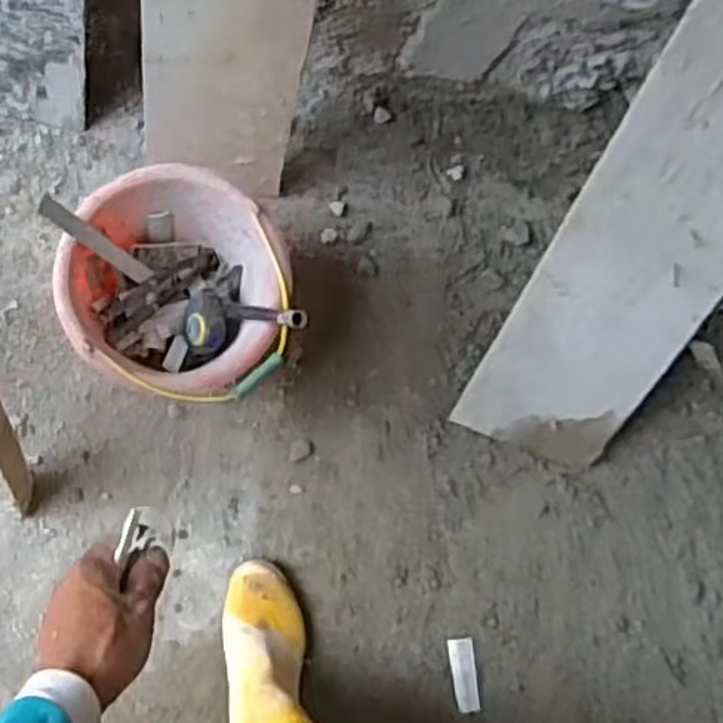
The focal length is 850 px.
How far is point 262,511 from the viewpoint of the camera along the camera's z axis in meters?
1.23

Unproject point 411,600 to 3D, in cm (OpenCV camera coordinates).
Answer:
(5.6, 34.0, 124.9)

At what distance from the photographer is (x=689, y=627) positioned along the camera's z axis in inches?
53.21

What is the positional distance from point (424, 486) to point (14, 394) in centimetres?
61.6

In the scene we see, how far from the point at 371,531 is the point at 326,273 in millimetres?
377

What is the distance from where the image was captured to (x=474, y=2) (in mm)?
1100

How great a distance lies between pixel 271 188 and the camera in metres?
1.25

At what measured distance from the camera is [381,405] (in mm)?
1291

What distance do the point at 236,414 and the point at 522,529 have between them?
443 mm

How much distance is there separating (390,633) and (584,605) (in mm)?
285

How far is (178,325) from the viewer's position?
1.19m

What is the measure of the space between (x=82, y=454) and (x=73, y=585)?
0.70m

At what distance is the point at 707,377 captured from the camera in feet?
4.47

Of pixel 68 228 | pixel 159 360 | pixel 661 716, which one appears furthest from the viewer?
pixel 661 716

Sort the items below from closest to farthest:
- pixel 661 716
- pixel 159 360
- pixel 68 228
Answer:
pixel 68 228, pixel 159 360, pixel 661 716

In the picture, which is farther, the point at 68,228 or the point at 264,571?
the point at 264,571

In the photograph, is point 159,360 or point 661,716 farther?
point 661,716

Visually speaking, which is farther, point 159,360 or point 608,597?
point 608,597

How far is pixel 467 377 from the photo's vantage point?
131.4 cm

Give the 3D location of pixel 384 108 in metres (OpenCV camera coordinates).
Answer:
(0.018, -0.379, 1.351)

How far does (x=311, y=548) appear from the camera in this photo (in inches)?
48.40

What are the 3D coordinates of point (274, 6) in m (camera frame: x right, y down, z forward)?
(-0.106, -0.397, 0.977)

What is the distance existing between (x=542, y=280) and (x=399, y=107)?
382 millimetres
